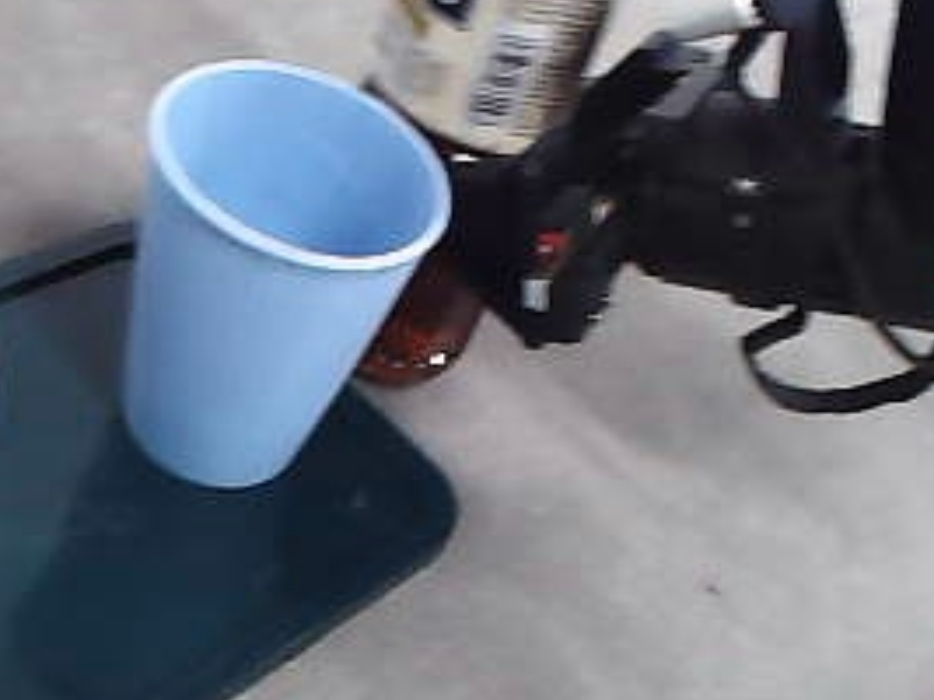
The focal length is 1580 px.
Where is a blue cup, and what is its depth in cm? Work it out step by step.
Position in the image: (299, 197)
Opposite edges: (267, 476), (307, 72)
Size in pixels = sqrt((307 - 267)^2 + (476 - 72)^2) = 406 px
Physical size ≈ 12.2 cm
Depth = focal length * physical size / size in pixels = 1580 * 12.2 / 406 = 47.5 cm
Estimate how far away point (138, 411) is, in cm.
48.3
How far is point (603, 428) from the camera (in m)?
0.59
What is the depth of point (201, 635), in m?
0.45
